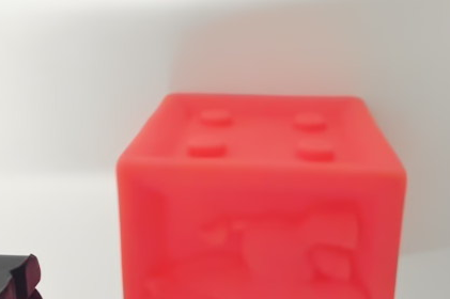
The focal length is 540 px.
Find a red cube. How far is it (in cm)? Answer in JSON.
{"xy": [262, 202], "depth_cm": 10.3}
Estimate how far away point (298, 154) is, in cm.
10.8
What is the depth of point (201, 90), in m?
0.147
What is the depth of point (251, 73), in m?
0.146
